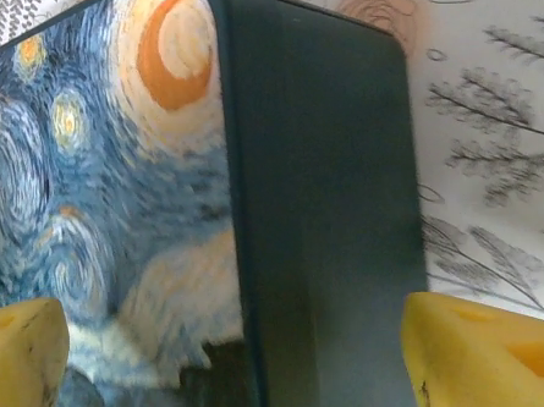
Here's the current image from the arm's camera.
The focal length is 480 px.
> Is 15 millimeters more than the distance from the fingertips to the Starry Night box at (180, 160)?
No.
